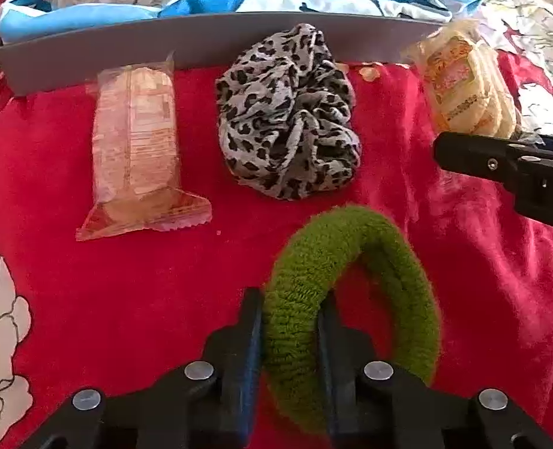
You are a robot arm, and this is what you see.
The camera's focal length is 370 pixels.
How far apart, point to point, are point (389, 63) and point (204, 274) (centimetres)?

18.9 cm.

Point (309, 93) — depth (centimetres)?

17.1 cm.

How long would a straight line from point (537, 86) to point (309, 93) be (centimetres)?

20.9 cm.

